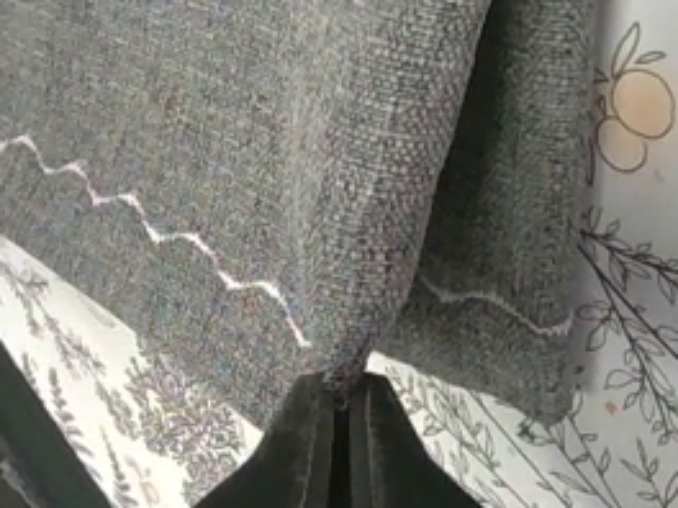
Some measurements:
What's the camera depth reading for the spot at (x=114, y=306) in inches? 8.8 in
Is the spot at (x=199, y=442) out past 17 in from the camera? no
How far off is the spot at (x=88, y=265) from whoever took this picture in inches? 8.9 in
